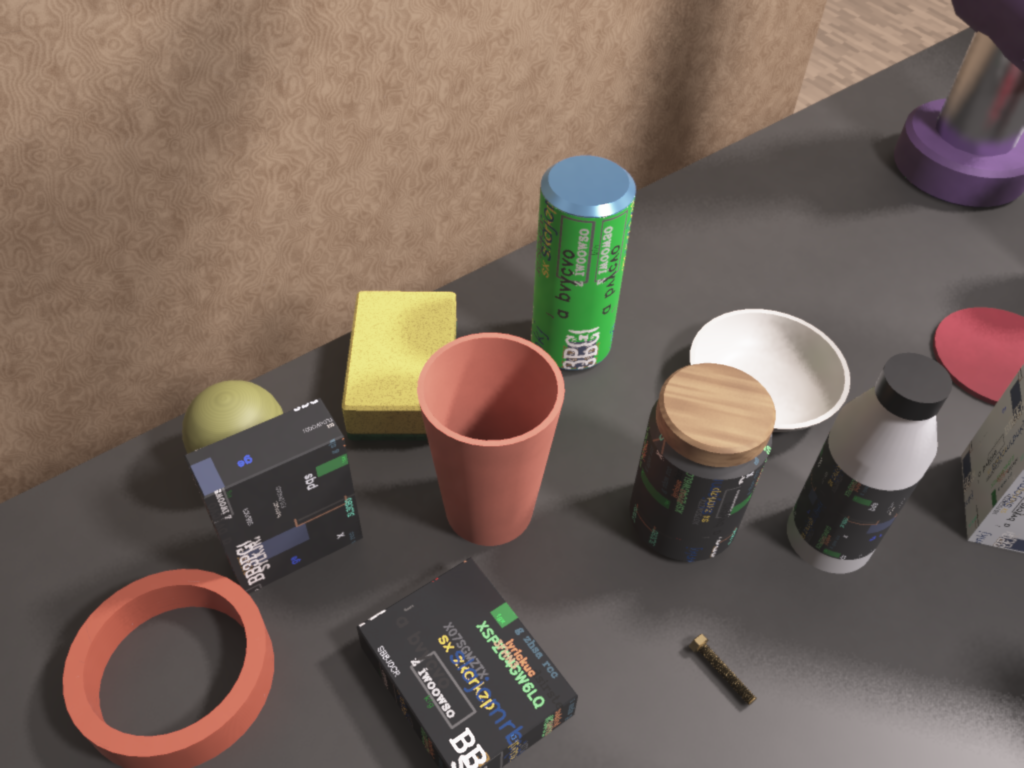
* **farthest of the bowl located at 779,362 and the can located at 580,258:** bowl
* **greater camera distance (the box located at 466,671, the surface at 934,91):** surface at 934,91
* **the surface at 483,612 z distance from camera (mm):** 459
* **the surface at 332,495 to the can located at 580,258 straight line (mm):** 189
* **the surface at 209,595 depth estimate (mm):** 472
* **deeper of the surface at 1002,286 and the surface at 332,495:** surface at 1002,286
